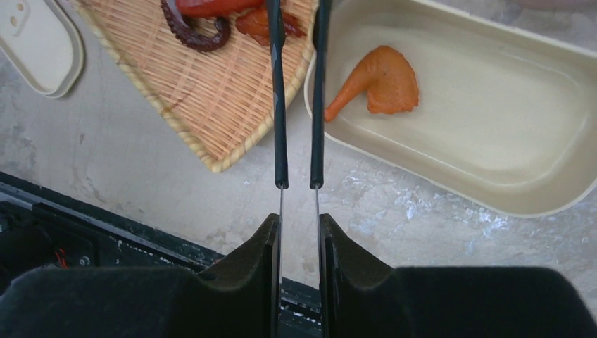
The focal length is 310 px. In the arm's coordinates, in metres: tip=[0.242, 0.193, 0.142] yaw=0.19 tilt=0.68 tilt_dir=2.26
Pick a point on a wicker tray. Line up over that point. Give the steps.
Wicker tray: at (205, 91)
Spot straight below the gripper: (355, 171)
Gap right in the image ≈ -0.137 m
Gap up in the image ≈ 0.068 m
Image right, in the arm's axes = (cos(yaw), sin(yaw)) = (cos(0.19), sin(0.19)) = (0.982, 0.189)
Image up, in the arm's axes = (-sin(yaw), cos(yaw)) = (-0.189, 0.982)
Move = gap right × image right + gap up × image up = -0.137 × (0.982, 0.189) + 0.068 × (-0.189, 0.982) = (-0.147, 0.041) m
New position = tip + move = (0.242, 0.193) + (-0.147, 0.041) = (0.095, 0.234) m
Length of the move = √((-0.147)² + 0.041²) = 0.153 m
Lined up before moving (within 0.02 m)? 0.153 ≥ 0.02, so no
